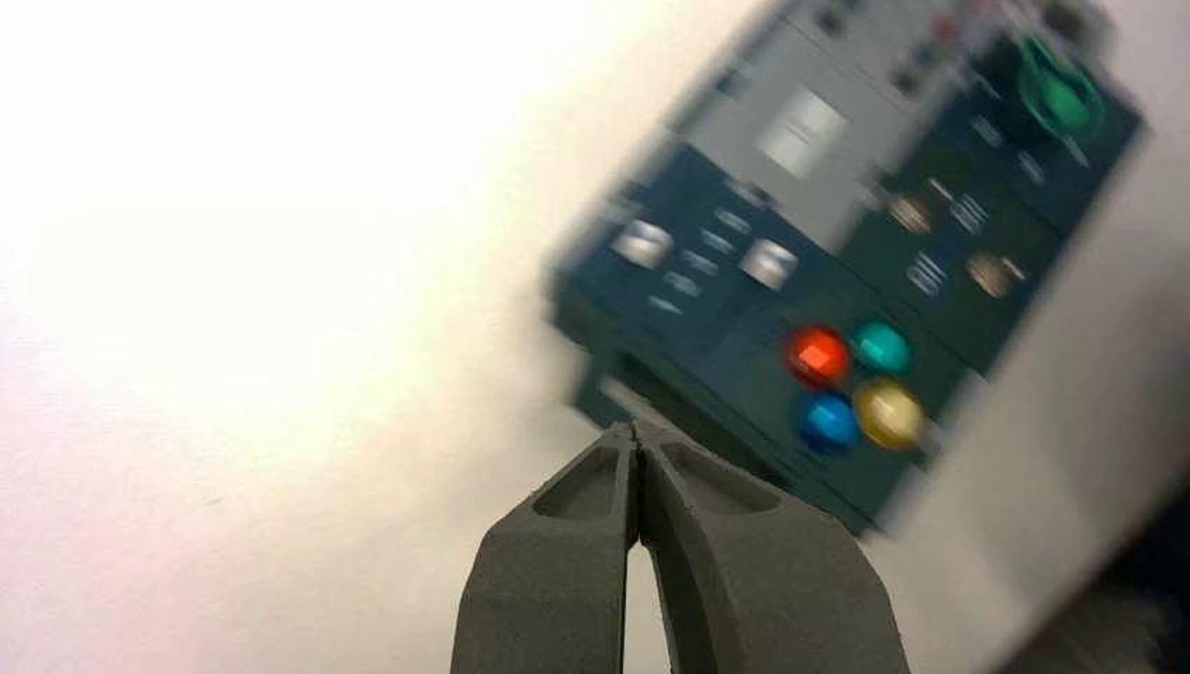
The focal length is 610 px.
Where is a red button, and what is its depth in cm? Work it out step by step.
Position in the image: (816, 354)
Edges: (786, 357), (849, 357)
Size in the image = 849 - 786 = 63 px
Actual size ≈ 3.3 cm
Depth = focal length × actual size / size in the image = 610 × 3.3 / 63 = 32.0 cm
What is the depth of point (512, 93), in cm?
41.6
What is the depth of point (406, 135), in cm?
40.1
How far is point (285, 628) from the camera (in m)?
0.340
